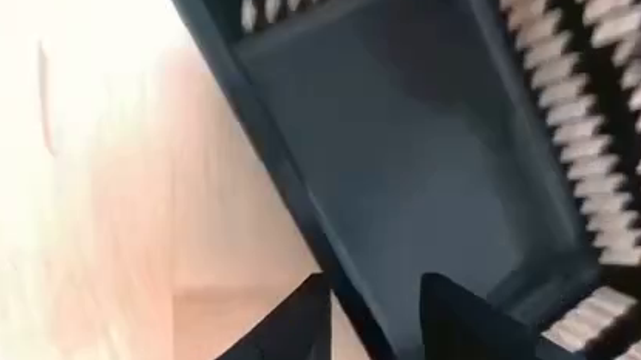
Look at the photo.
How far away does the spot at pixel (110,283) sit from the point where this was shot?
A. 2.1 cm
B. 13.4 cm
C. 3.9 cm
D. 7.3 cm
B
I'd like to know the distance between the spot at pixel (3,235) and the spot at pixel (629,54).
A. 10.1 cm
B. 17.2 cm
B
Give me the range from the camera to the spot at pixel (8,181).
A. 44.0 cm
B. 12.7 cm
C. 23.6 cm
B
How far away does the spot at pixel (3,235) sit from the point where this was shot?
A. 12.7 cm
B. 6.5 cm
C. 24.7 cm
A
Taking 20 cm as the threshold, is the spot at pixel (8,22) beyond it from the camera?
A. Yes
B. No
B
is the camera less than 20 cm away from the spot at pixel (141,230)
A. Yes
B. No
A
